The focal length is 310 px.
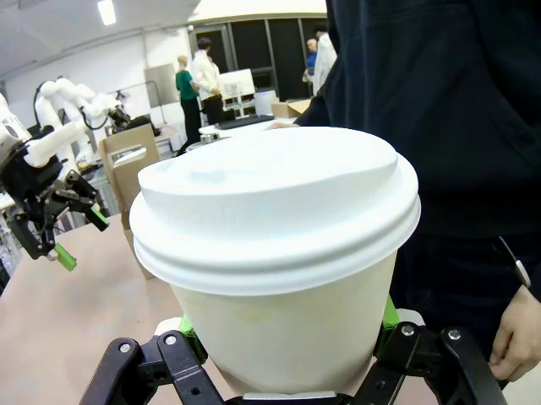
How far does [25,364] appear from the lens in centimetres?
29.1

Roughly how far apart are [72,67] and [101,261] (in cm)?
618.6

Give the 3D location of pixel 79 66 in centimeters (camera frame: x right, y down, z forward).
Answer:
(-373.2, -280.6, 475.2)

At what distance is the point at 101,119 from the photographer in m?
1.84

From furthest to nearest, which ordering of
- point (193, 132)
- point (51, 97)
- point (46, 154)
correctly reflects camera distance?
point (193, 132) → point (51, 97) → point (46, 154)

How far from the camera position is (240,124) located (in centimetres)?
173.3

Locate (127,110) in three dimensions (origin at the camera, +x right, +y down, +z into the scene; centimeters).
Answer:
(-282.5, -195.9, 541.6)

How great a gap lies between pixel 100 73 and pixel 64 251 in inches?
243.61

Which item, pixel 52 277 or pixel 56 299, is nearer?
pixel 56 299

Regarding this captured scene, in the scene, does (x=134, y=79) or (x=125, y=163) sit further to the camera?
(x=134, y=79)

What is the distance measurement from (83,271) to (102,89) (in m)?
5.99

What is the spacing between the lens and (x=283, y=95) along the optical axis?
662.6 cm

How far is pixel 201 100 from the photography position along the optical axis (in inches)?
154.51

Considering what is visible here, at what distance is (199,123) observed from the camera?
4.45 meters

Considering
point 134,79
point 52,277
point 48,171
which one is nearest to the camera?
point 48,171

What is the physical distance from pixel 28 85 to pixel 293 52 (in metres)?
5.81

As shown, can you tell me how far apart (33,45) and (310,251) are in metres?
5.53

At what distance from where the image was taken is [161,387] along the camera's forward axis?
27.1 cm

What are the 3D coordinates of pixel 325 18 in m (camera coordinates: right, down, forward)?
(1.329, -4.574, 6.335)

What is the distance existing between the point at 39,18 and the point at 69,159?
2565mm

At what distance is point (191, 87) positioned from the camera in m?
4.17

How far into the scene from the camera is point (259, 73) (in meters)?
6.26

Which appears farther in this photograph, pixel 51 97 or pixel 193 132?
pixel 193 132
